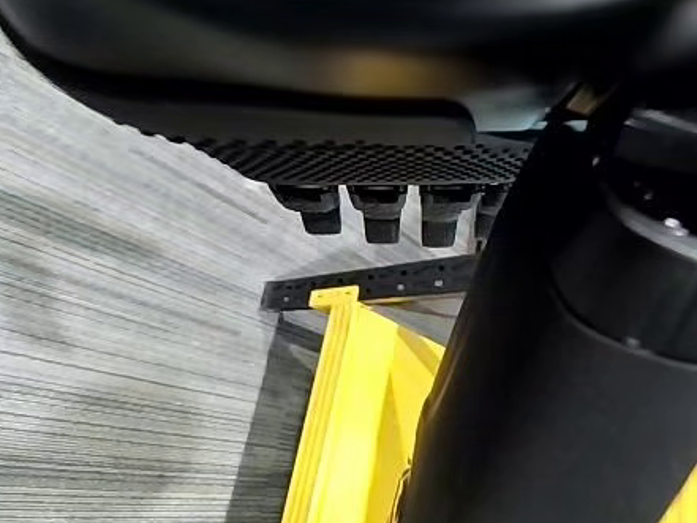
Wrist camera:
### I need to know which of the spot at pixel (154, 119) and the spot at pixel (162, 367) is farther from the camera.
The spot at pixel (162, 367) sits farther back.

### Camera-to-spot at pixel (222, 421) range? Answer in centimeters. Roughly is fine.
It's roughly 66 centimeters from the lens.

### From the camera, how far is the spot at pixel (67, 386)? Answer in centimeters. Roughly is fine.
I'd say 55 centimeters.

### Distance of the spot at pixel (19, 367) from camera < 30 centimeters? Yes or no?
no

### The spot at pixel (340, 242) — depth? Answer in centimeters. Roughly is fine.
Somewhere near 85 centimeters.

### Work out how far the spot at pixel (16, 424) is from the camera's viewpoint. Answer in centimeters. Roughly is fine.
Depth: 52 centimeters.

